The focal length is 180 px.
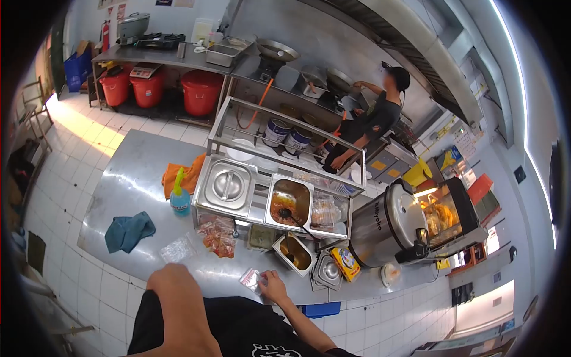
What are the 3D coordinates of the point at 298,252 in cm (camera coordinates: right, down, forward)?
(5.9, 30.3, 75.2)

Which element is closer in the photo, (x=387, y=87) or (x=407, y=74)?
(x=407, y=74)

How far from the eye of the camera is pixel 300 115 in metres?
2.353

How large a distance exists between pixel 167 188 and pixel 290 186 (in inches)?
20.69

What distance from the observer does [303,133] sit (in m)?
2.146

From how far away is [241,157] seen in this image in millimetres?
799

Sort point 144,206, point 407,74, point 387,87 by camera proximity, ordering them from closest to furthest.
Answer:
point 144,206 < point 407,74 < point 387,87

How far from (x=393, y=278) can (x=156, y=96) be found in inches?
113.92

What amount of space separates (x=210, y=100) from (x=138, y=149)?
1307mm

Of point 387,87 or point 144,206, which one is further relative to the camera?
point 387,87

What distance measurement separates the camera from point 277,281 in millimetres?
607

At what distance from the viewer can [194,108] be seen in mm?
1774

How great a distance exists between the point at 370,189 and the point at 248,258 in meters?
2.765

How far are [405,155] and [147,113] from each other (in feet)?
11.669

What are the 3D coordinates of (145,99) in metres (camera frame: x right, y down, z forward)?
(-1.634, -0.977, 1.506)

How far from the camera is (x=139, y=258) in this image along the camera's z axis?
0.476 meters

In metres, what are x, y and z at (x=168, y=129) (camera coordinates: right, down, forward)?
(-1.328, -0.613, 1.712)

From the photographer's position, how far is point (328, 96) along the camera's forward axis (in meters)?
1.822

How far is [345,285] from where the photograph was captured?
80.5 cm

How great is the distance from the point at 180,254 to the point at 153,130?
1721 mm

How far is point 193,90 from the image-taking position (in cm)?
161.2

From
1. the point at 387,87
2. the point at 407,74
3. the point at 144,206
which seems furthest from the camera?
the point at 387,87

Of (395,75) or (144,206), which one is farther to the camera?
(395,75)
